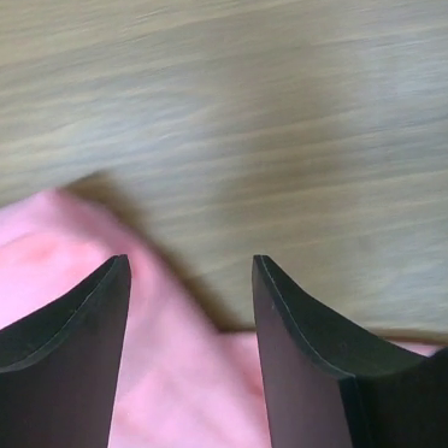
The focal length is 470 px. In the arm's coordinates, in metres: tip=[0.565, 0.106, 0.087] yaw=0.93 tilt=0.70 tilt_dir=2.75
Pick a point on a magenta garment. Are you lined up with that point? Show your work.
Magenta garment: pixel (189, 429)
Spot straight below the gripper: (225, 217)
Offset right in the image ≈ -0.018 m
Offset up in the image ≈ -0.107 m
Image right, in the arm's axes = (cos(yaw), sin(yaw)) = (cos(0.93), sin(0.93)) = (0.598, 0.802)
Image up, in the arm's axes = (-sin(yaw), cos(yaw)) = (-0.802, 0.598)
Move = offset right * image right + offset up * image up = -0.018 * (0.598, 0.802) + (-0.107) * (-0.802, 0.598) = (0.075, -0.078) m
Goal = tip + move = (0.565, 0.106) + (0.075, -0.078) = (0.640, 0.028) m
Length of the move = sqrt(0.075^2 + (-0.078)^2) = 0.108 m
Lined up (within 0.02 m)? 0.108 >= 0.02, so no
